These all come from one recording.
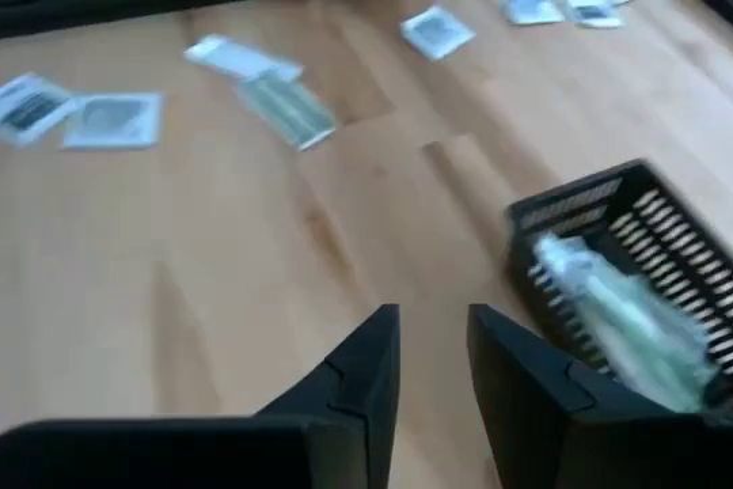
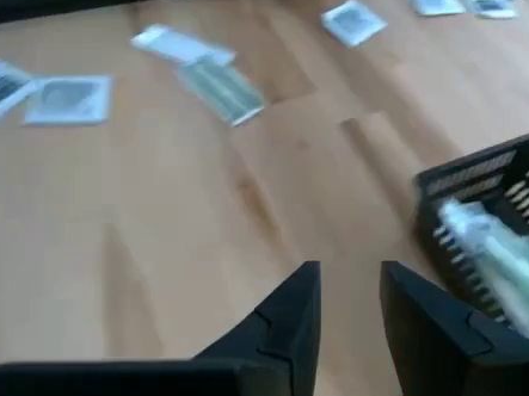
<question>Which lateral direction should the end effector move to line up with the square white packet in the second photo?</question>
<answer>left</answer>
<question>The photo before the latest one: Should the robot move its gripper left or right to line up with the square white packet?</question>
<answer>left</answer>
